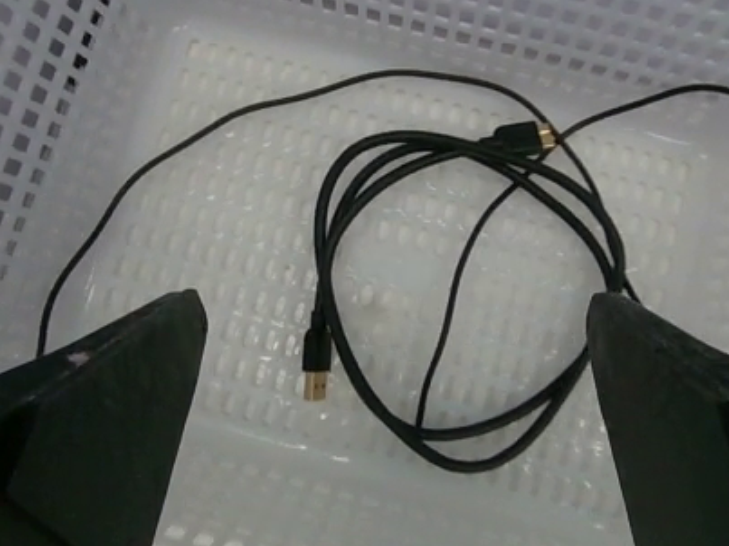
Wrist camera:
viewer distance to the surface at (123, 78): 333mm.
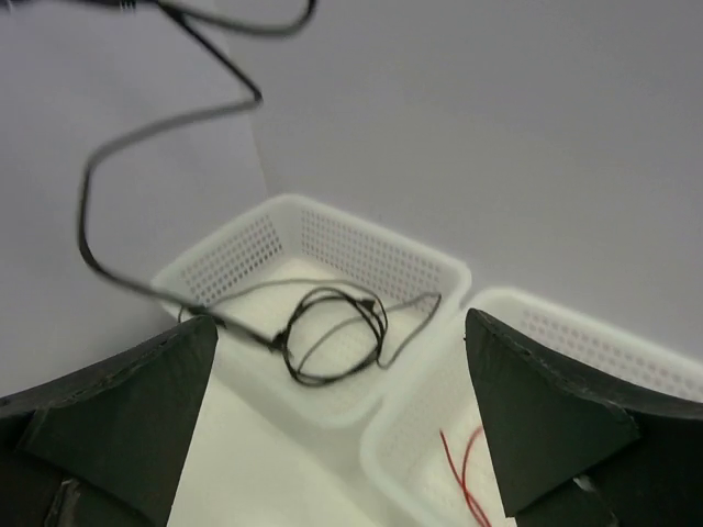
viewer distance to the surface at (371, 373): 533mm.
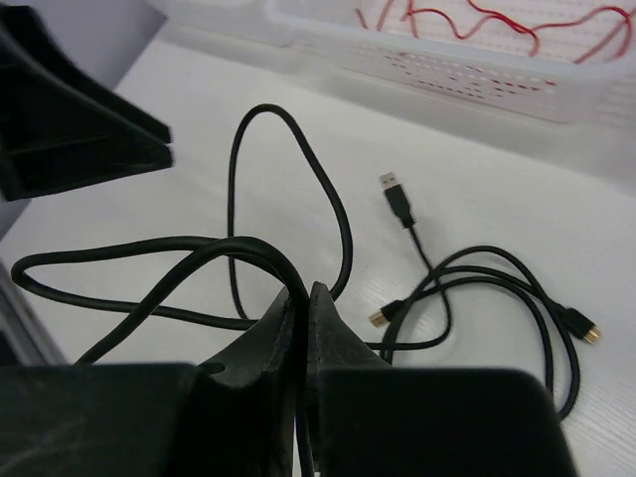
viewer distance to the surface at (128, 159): 225mm.
